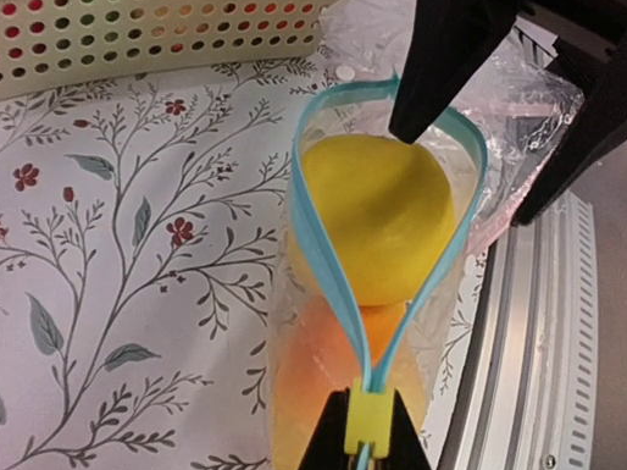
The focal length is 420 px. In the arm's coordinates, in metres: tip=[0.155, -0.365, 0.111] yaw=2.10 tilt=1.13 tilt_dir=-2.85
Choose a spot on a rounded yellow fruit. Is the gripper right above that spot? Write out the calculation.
Rounded yellow fruit: at (381, 191)
Spot straight below the gripper: (261, 425)
Error right in the image ≈ 0.014 m
Error up in the image ≈ 0.080 m
Image right, in the arm's axes = (cos(yaw), sin(yaw)) = (cos(2.10), sin(2.10)) = (-0.505, 0.863)
Image up, in the arm's axes = (-sin(yaw), cos(yaw)) = (-0.863, -0.505)
Move = error right × image right + error up × image up = 0.014 × (-0.505, 0.863) + 0.080 × (-0.863, -0.505) = (-0.076, -0.028) m
New position = tip + move = (0.155, -0.365) + (-0.076, -0.028) = (0.079, -0.393) m
Distance to move = √((-0.076)² + (-0.028)²) = 0.081 m
Lined up (within 0.02 m)? 0.081 ≥ 0.02, so no
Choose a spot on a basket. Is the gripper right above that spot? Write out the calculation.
Basket: at (82, 29)
Spot straight below the gripper: (261, 425)
Error right in the image ≈ -0.146 m
Error up in the image ≈ 0.169 m
Image right, in the arm's axes = (cos(yaw), sin(yaw)) = (cos(2.10), sin(2.10)) = (-0.505, 0.863)
Image up, in the arm's axes = (-sin(yaw), cos(yaw)) = (-0.863, -0.505)
Move = error right × image right + error up × image up = -0.146 × (-0.505, 0.863) + 0.169 × (-0.863, -0.505) = (-0.072, -0.211) m
New position = tip + move = (0.155, -0.365) + (-0.072, -0.211) = (0.083, -0.576) m
Distance to move = √((-0.072)² + (-0.211)²) = 0.223 m
Lined up (within 0.02 m)? 0.223 ≥ 0.02, so no
